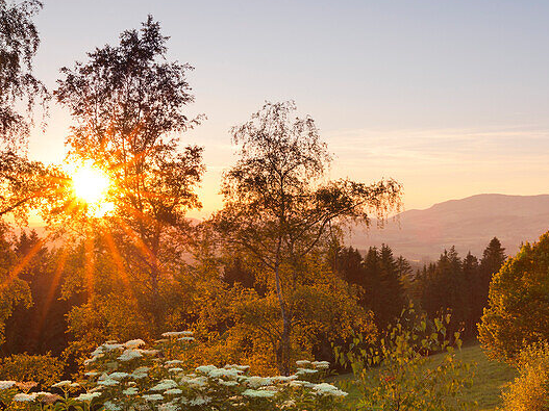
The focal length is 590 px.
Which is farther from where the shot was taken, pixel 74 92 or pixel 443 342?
pixel 74 92

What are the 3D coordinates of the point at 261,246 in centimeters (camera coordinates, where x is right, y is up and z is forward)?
(-53, -156, 2237)

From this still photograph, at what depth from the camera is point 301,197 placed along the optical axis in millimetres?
21814

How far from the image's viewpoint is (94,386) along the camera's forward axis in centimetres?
577

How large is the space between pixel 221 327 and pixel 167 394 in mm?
29764

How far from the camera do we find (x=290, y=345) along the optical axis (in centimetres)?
2217

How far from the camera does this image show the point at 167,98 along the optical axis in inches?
737

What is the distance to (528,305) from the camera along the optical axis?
110 feet

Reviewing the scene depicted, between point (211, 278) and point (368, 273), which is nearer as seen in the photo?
point (211, 278)

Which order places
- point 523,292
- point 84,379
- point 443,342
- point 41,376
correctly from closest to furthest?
1. point 84,379
2. point 443,342
3. point 41,376
4. point 523,292

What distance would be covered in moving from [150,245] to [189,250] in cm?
150

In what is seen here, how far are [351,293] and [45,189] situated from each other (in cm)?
1254

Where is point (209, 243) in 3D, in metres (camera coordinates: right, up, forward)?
(-2.34, -1.38, 20.71)

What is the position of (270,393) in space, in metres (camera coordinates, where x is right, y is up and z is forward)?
(-0.05, -1.66, 5.16)

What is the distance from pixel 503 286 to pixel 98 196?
25.6 meters

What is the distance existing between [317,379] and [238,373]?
6.20 ft

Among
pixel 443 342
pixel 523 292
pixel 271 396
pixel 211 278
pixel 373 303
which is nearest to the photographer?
pixel 271 396

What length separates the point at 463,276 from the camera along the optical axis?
249ft

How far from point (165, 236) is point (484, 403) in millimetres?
19032

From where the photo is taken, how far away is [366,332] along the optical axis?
1957cm

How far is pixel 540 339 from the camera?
105 feet

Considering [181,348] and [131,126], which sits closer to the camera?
[181,348]

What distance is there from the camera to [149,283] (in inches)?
735
